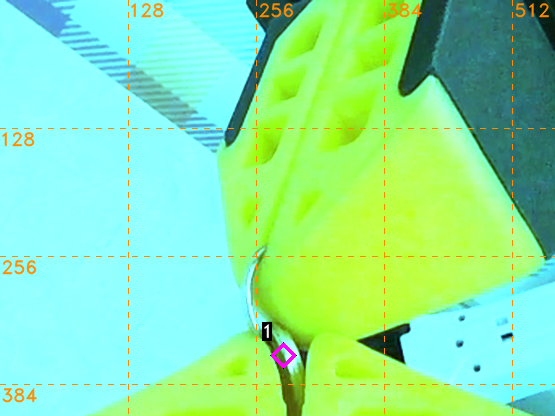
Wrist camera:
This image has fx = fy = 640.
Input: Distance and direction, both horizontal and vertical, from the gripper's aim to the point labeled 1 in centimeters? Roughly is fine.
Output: Left 0 centimeters; up 1 centimeter.
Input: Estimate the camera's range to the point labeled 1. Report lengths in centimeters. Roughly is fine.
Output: 8 centimeters.
